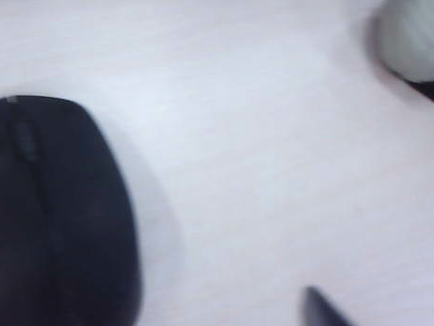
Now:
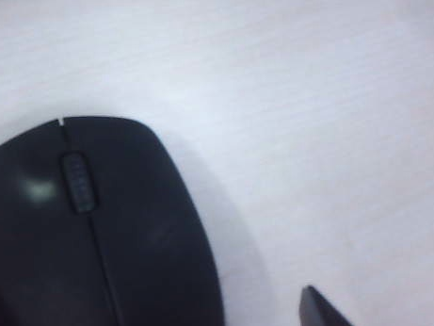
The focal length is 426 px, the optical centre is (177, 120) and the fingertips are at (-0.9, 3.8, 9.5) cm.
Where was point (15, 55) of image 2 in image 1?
out of view
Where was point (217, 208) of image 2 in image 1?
[138, 172]
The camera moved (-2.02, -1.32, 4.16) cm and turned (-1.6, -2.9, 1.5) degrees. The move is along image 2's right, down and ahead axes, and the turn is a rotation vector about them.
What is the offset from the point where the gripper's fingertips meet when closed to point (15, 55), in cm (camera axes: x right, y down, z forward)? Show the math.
Same point in image 1: out of view, so can't triangulate
Depth by eye ~ 15.3 cm
Right of the camera = (x - centre x) * depth / focal length = (15 - 177) * 15.3 / 426 = -5.8 cm
Down from the camera = (y - centre y) * depth / focal length = (55 - 120) * 15.3 / 426 = -2.3 cm
Offset = (right, down, depth) - fingertips = (-5.8, -2.3, 15.3) - (-0.9, 3.8, 9.5) = (-4.9, -6.1, 5.8) cm
Would closing now pinch that exact spot? no
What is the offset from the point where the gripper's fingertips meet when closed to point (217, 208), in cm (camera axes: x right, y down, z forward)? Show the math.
Same point in image 1: (138, 172)
Lens distortion: small
Corrected for the turn = (138, 172) rotated by (1.6, 2.9, -1.5) degrees = (161, 161)
Parallax in x = 161 - 217 = -56 px
Pixels from centre = 161 - 177 = -16 px
Depth = (focal length * move right - pixels from centre * move ahead) / parallax = (426 * (-2.02) - (-16) * 4.16) / (-56) = (-860.52 - (-66.56)) / (-56) = -793.96 / (-56) = 14.2 cm
Right of the camera = (x - centre x) * depth / focal length = (217 - 177) * 14.2 / 426 = 1.3 cm
Down from the camera = (y - centre y) * depth / focal length = (208 - 120) * 14.2 / 426 = 2.9 cm
Offset = (right, down, depth) - fingertips = (1.3, 2.9, 14.2) - (-0.9, 3.8, 9.5) = (2.2, -0.9, 4.7) cm
Would closing now pinch that exact spot? no
